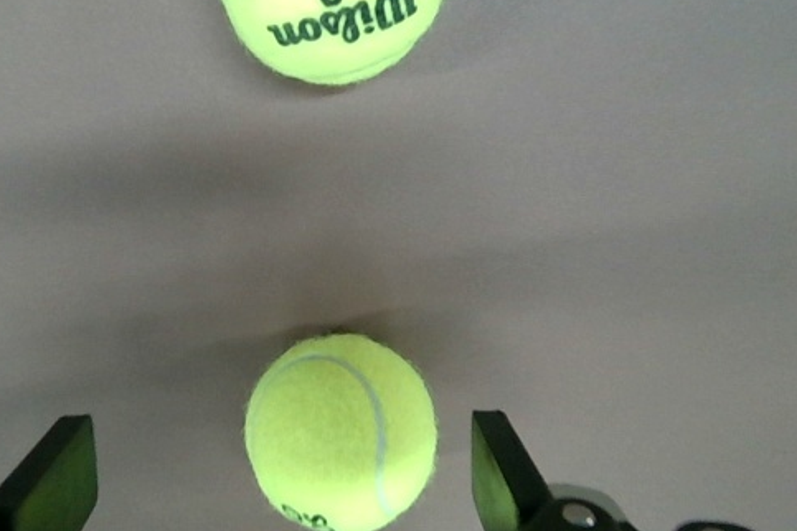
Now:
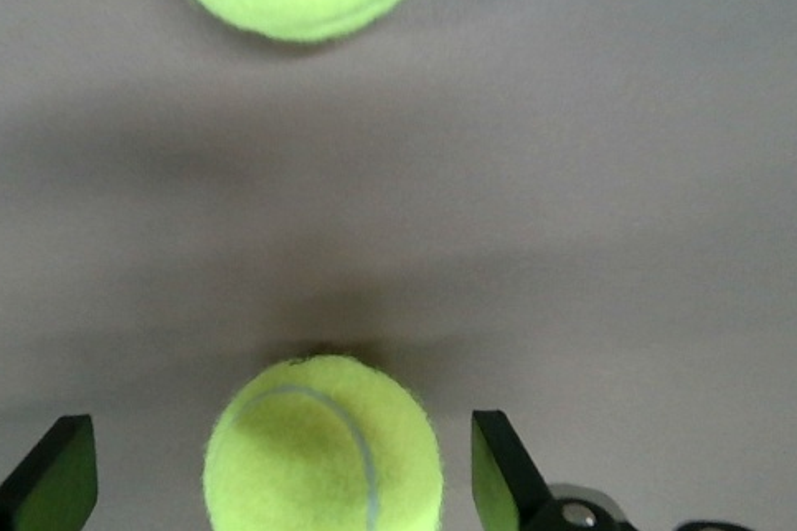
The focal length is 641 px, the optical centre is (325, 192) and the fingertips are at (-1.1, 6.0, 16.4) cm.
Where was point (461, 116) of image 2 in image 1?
[453, 142]
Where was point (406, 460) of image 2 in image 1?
[408, 412]
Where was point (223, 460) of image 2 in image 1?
[262, 413]
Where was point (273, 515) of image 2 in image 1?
[304, 450]
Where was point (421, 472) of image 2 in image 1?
[419, 422]
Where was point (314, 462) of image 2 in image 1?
[336, 409]
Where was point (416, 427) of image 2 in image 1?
[416, 389]
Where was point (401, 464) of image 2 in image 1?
[404, 414]
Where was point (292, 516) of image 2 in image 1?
[319, 451]
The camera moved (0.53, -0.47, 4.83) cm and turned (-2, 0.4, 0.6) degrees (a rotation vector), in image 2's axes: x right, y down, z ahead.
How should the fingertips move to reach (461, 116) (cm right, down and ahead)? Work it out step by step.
Same point in image 1: (453, 142)
Lens distortion: small
With the camera's turn undone = (453, 142) rotated by (2, -0.4, -0.6) degrees = (448, 118)
Shift in x = 448 - 461 = -13 px
Pixels from centre = 448 - 325 = 123 px
Depth = (focal length * move right - pixels from centre * move ahead) / shift = (641 * 0.53 - 123 * 4.83) / (-13) = (339.73 - 594.09) / (-13) = -254.36 / (-13) = 19.6 cm
Right of the camera = (x - centre x) * depth / focal length = (461 - 325) * 19.6 / 641 = 4.2 cm
Down from the camera = (y - centre y) * depth / focal length = (116 - 192) * 19.6 / 641 = -2.3 cm
From the fingertips = (right, down, depth) - fingertips = (4.2, -2.3, 19.6) - (-1.1, 6.0, 16.4) = (5.3, -8.3, 3.2) cm
Would the fingertips close on that exact spot? no
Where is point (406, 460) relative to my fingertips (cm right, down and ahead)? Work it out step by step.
Same point in image 1: (408, 412)
Lens distortion: small
With the camera's turn undone = (408, 412) rotated by (2, -0.4, -0.6) degrees = (405, 386)
Shift in y = 386 - 460 = -74 px
Pixels from centre = 386 - 192 = 194 px
Depth = (focal length * move down - pixels from centre * move ahead) / shift = (641 * (-0.47) - 194 * 4.83) / (-74) = (-301.27 - 937.02) / (-74) = -1238.29 / (-74) = 16.7 cm
Right of the camera = (x - centre x) * depth / focal length = (406 - 325) * 16.7 / 641 = 2.1 cm
Down from the camera = (y - centre y) * depth / focal length = (460 - 192) * 16.7 / 641 = 7.0 cm
From the fingertips = (right, down, depth) - fingertips = (2.1, 7.0, 16.7) - (-1.1, 6.0, 16.4) = (3.2, 1.0, 0.3) cm
Would the fingertips close on that exact spot? maybe
